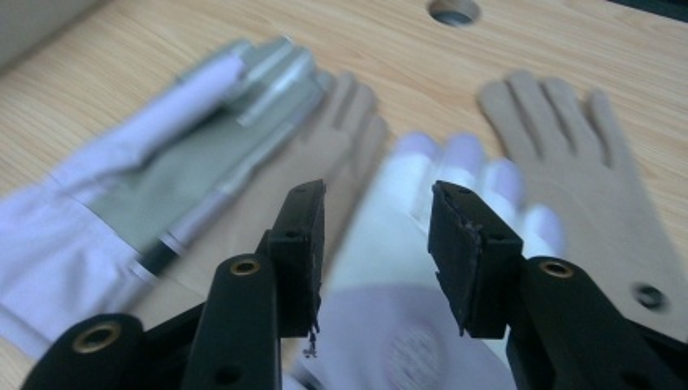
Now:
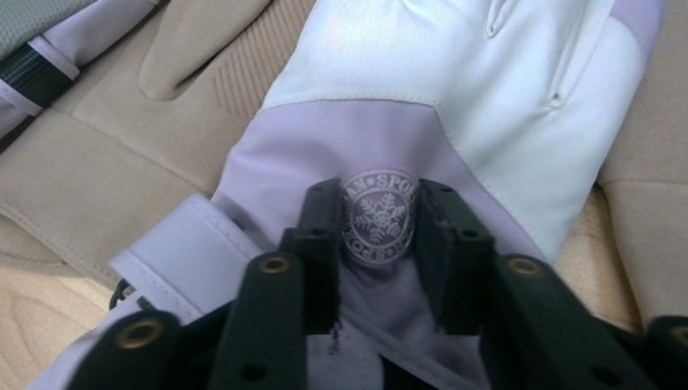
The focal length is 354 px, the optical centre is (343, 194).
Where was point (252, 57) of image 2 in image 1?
hidden
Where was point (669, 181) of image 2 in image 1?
hidden
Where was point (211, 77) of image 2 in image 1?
hidden
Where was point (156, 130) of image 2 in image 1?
hidden
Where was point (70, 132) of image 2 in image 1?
[181, 299]
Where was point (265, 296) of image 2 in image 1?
on the gripper
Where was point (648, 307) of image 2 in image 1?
out of view
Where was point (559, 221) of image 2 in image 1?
hidden
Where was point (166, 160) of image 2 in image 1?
hidden
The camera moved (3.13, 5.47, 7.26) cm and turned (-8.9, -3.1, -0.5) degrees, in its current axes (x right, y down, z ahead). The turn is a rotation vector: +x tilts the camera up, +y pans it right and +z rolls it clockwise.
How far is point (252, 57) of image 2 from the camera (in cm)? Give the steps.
Match in image 1: hidden, so can't triangulate
Estimated depth ≈ 15.7 cm
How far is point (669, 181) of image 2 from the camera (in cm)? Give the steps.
Match in image 1: hidden, so can't triangulate
Estimated depth ≈ 12.3 cm
